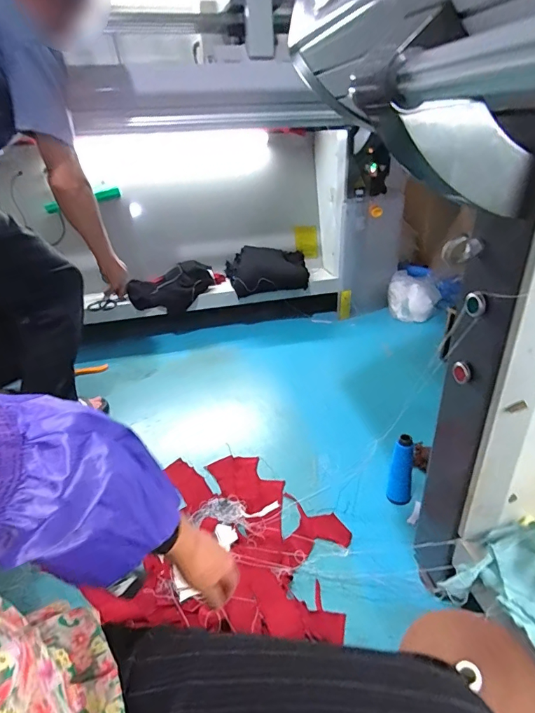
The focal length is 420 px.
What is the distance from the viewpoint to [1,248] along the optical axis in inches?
37.73

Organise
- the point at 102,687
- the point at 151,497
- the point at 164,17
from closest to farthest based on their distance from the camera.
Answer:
the point at 102,687 < the point at 151,497 < the point at 164,17

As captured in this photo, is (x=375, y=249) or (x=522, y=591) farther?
(x=375, y=249)

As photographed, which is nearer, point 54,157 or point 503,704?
point 503,704

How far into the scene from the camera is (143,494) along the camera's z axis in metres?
0.377

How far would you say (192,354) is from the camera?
5.676ft

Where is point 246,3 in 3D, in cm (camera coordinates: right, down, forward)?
(-7.2, -122.5, 146.0)

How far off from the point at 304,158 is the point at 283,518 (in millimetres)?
1617

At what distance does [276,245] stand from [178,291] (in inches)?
22.00

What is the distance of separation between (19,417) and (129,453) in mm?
112

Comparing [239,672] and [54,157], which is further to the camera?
[54,157]

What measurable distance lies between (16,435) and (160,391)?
1.289 m

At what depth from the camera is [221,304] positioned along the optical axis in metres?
1.827

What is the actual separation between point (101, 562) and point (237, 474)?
72.2 centimetres

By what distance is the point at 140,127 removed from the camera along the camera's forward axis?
4.272 ft

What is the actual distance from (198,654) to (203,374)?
4.252 ft

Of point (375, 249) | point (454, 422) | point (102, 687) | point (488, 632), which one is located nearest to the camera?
point (102, 687)

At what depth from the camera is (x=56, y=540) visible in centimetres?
29.9

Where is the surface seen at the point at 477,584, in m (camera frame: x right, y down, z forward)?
(0.322, 0.350, 0.646)

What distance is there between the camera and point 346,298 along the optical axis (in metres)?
1.952

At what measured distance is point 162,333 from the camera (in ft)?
6.155

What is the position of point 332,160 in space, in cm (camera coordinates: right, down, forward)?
(29.0, -87.9, 188.3)

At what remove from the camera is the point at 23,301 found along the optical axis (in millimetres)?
1163
